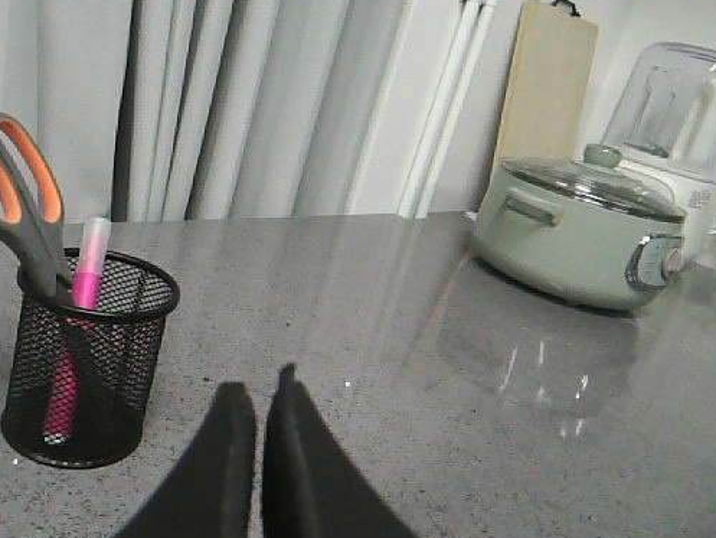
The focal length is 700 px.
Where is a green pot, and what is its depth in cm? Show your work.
Pixel: (575, 230)
Edge pixels: (557, 295), (615, 150)
Size in pixels = sqrt((615 - 557)^2 + (295 - 150)^2) = 156 px
True size: about 20.4 cm
Depth = focal length * true size / size in pixels = 700 * 20.4 / 156 = 91.5 cm
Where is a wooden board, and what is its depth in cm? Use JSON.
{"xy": [553, 51], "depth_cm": 120.1}
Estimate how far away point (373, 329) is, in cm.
65.7
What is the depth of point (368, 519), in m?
0.071
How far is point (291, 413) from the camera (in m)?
0.096
